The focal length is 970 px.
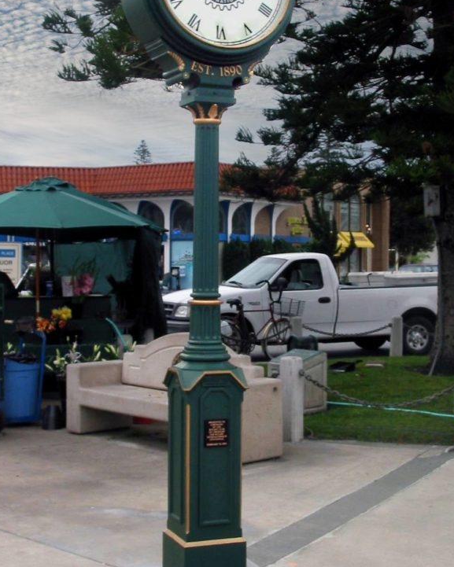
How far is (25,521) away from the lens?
7103 mm

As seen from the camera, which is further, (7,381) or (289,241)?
(289,241)

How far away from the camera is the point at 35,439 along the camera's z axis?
34.0ft

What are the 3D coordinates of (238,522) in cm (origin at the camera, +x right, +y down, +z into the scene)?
(6, 126, 521)

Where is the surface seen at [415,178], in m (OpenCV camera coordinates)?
(2.22, -1.24, 11.39)

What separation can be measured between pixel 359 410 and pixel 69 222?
4.19m

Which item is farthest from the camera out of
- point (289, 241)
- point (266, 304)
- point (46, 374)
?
point (289, 241)

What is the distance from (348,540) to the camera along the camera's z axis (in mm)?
6699

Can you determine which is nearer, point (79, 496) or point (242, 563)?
point (242, 563)

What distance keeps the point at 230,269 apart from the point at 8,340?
90.8 feet

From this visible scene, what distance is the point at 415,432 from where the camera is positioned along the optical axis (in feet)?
34.2

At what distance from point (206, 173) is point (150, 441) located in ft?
18.1

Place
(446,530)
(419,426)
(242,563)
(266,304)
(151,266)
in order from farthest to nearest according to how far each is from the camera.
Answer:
1. (266,304)
2. (151,266)
3. (419,426)
4. (446,530)
5. (242,563)

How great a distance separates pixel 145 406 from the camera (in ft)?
31.1

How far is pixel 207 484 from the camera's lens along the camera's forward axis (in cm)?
515

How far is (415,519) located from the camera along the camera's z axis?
7.25 m

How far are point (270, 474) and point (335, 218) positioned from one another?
32.7 meters

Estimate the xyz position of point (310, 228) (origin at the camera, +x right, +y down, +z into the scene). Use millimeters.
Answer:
(3234, -2141, 37566)

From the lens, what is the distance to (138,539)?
6.68 metres

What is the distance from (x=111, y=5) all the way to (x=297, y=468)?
7982 mm

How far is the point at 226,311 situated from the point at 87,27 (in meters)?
6.68

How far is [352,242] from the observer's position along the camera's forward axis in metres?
37.2

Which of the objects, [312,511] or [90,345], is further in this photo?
[90,345]
